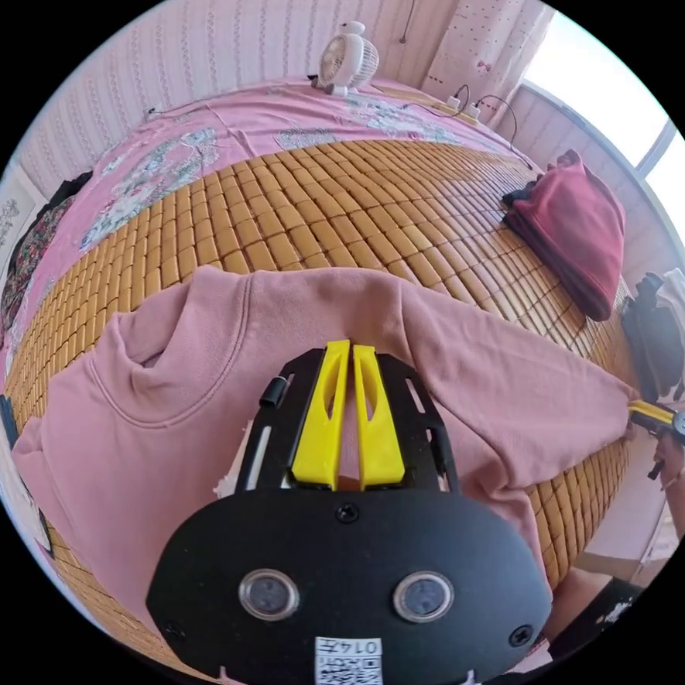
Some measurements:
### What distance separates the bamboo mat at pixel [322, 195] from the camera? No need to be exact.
About 262 mm

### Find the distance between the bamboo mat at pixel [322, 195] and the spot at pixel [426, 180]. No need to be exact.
About 200 mm

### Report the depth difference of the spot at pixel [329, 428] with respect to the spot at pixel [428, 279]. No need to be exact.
About -157 mm

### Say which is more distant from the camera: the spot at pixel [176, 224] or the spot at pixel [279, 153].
The spot at pixel [279, 153]

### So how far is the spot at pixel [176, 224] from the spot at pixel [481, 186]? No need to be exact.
About 568 mm

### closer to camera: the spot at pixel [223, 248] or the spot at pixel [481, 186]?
The spot at pixel [223, 248]

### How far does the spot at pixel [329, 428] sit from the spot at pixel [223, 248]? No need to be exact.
About 245 mm

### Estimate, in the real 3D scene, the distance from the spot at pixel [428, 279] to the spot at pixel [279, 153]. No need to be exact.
About 350 mm

